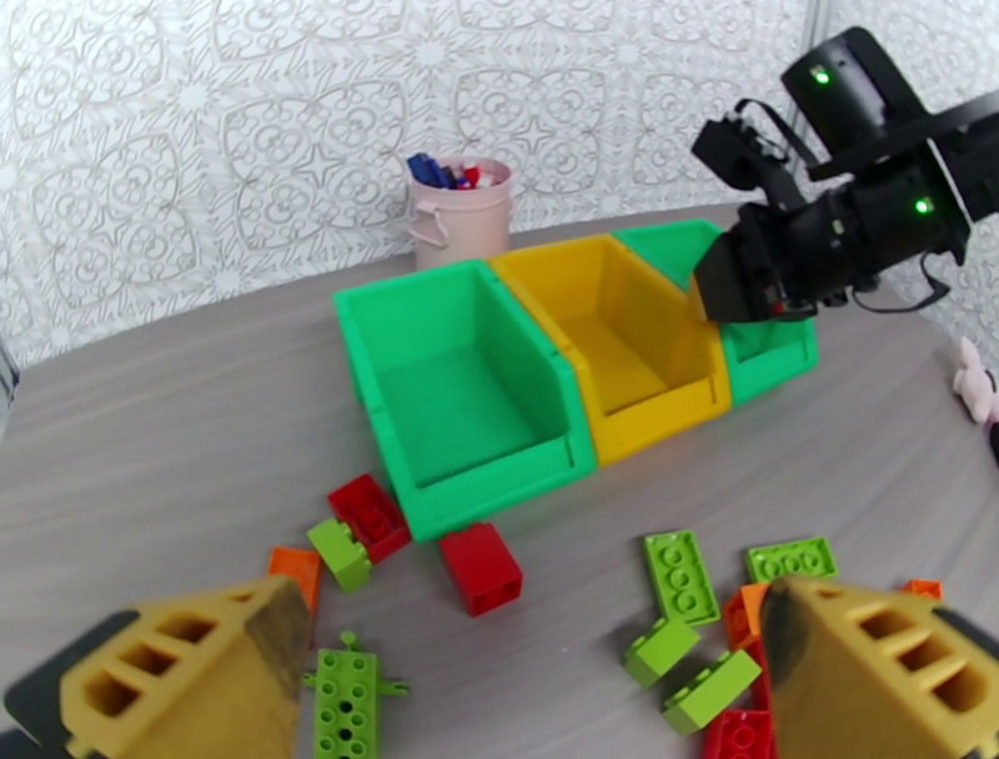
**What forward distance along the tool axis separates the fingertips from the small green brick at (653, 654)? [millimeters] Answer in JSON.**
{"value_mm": 76}

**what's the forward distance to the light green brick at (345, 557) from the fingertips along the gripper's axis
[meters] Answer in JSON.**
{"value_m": 0.124}

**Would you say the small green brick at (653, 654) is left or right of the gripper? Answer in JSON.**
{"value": "right"}

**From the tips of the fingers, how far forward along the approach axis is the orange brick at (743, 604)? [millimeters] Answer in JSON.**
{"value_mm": 101}

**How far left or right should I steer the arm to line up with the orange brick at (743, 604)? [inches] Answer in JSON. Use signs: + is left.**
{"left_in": -4.8}

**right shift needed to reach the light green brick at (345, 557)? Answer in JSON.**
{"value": false}

